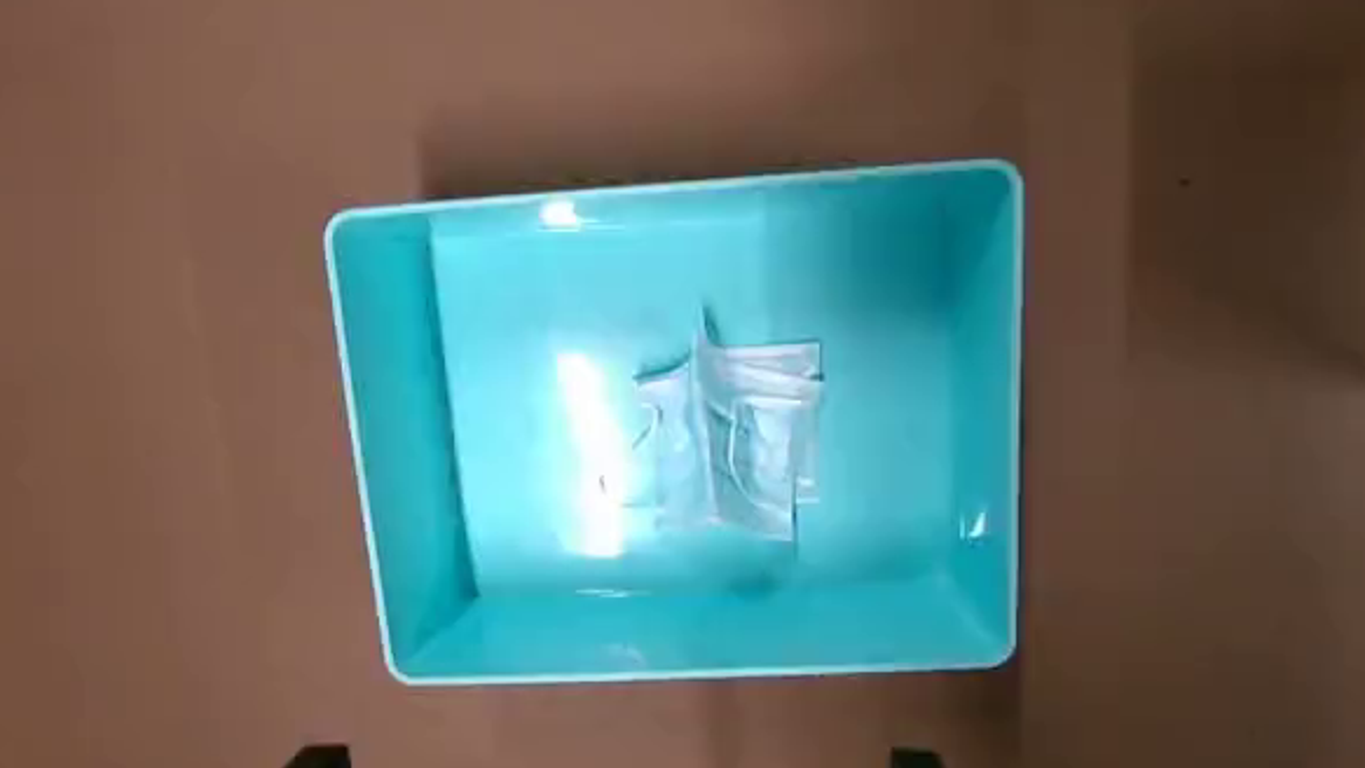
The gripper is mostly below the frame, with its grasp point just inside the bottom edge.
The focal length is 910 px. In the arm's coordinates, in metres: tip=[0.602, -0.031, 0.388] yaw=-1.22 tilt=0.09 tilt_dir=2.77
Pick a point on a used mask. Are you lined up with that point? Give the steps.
Used mask: pixel (734, 443)
Spot straight below the gripper: (708, 429)
Offset right in the image ≈ 0.015 m
Offset up in the image ≈ -0.009 m
Image right, in the arm's axes = (cos(yaw), sin(yaw)) = (cos(-1.22), sin(-1.22)) = (0.344, -0.939)
Image up, in the arm's axes = (-sin(yaw), cos(yaw)) = (0.939, 0.344)
Move = offset right · image right + offset up · image up = 0.015 · (0.344, -0.939) + (-0.009) · (0.939, 0.344) = (-0.003, -0.017) m
New position = tip + move = (0.602, -0.031) + (-0.003, -0.017) = (0.599, -0.048) m
Distance to move = √((-0.003)² + (-0.017)²) = 0.017 m
Lined up (within 0.02 m)? 0.017 < 0.02, so yes
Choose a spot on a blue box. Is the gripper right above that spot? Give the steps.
Blue box: pixel (399, 443)
Spot straight below the gripper: (708, 429)
Offset right in the image ≈ -0.164 m
Offset up in the image ≈ 0.001 m
Image right, in the arm's axes = (cos(yaw), sin(yaw)) = (cos(-1.22), sin(-1.22)) = (0.344, -0.939)
Image up, in the arm's axes = (-sin(yaw), cos(yaw)) = (0.939, 0.344)
Move = offset right · image right + offset up · image up = -0.164 · (0.344, -0.939) + 0.001 · (0.939, 0.344) = (-0.055, 0.154) m
New position = tip + move = (0.602, -0.031) + (-0.055, 0.154) = (0.547, 0.123) m
Distance to move = √((-0.055)² + 0.154²) = 0.164 m
Lined up (within 0.02 m)? 0.164 ≥ 0.02, so no
